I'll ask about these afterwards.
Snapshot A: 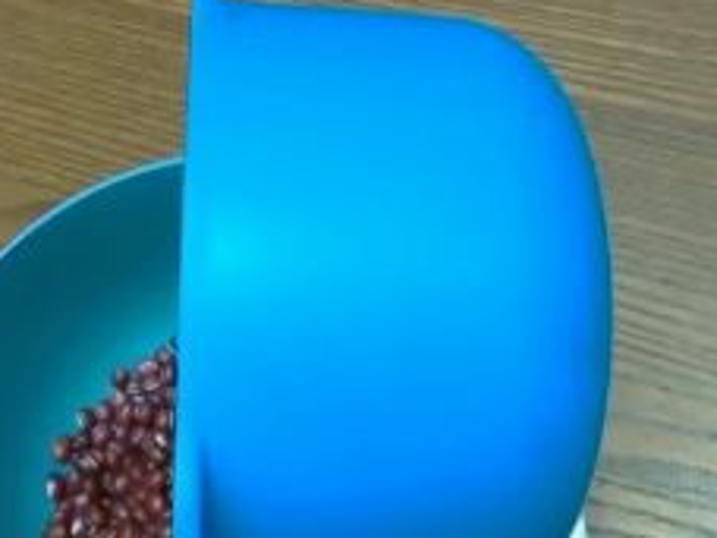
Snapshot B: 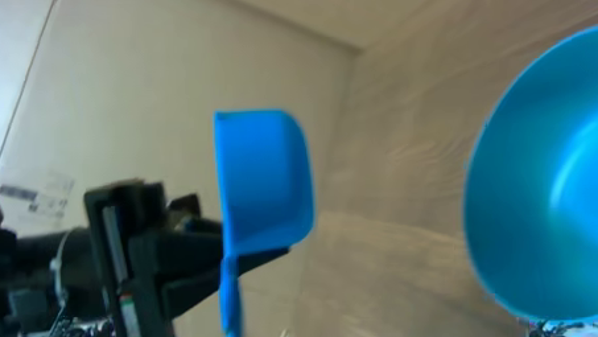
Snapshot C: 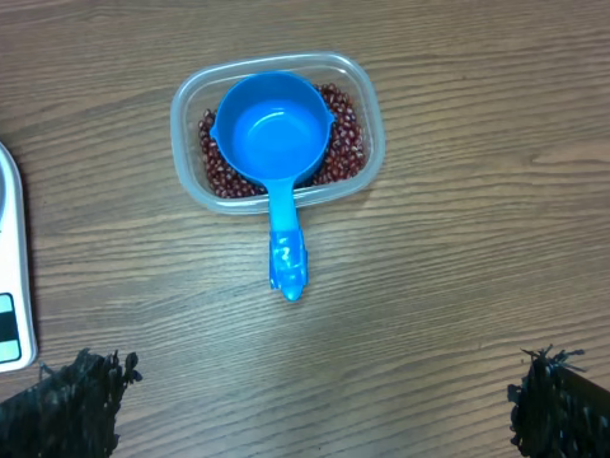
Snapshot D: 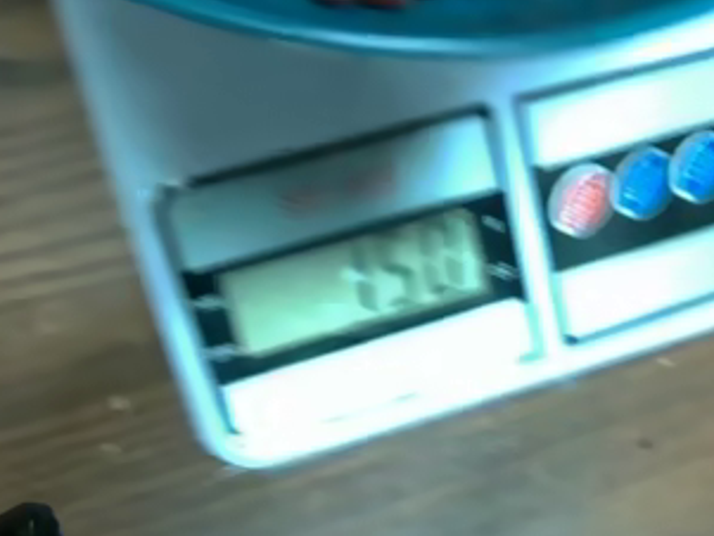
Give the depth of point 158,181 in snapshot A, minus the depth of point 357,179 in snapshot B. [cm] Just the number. -54.8
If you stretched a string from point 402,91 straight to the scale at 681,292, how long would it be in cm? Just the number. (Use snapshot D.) 7.9
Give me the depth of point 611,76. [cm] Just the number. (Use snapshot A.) 37.1
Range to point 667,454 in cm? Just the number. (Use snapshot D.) 18.8
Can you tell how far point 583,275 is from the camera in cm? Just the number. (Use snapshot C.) 38.4
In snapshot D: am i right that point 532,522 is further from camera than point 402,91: yes
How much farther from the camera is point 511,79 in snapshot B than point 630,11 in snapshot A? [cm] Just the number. 8.0
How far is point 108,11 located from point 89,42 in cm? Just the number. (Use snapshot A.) 1.7
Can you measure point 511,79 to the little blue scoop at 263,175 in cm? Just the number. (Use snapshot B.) 35.4
